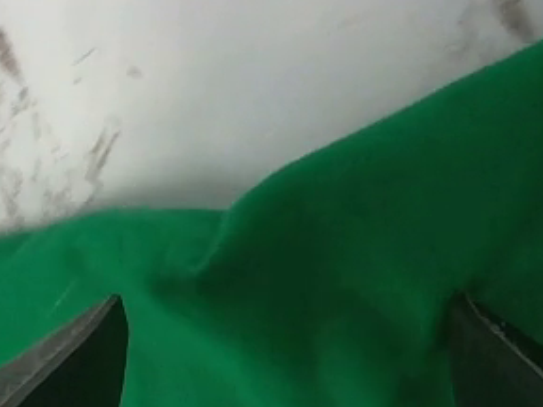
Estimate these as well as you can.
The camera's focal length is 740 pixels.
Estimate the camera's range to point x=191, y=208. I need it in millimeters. 175 millimetres from the camera.
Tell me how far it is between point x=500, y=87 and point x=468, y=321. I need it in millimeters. Looks like 43 millimetres.
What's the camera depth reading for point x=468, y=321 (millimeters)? Looks like 135 millimetres.
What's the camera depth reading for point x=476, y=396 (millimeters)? About 128 millimetres.
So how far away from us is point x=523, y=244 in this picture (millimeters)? 138 millimetres or so.
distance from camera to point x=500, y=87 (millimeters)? 132 millimetres, roughly.
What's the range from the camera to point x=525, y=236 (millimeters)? 137 millimetres or so.
